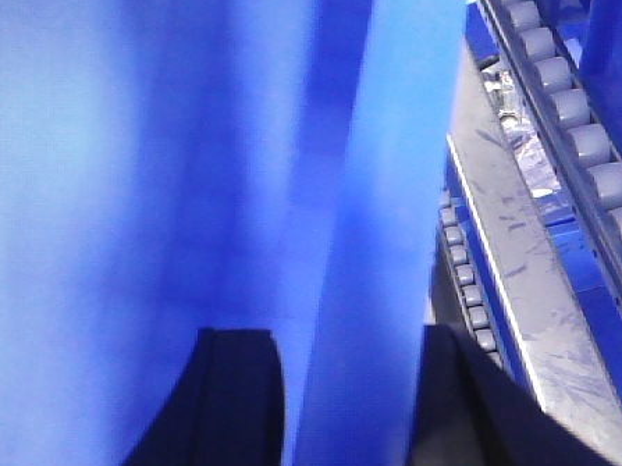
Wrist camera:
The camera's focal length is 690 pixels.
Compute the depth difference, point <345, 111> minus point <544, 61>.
-22.3 cm.
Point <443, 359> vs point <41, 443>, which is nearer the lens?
Point <443, 359>.
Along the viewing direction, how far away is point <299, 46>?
27.7 cm.
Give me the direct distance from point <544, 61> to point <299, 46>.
28.7 cm.
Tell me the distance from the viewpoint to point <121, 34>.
27.8 cm.
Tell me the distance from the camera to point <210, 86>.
27.4 cm.
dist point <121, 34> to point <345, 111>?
9.7 cm.
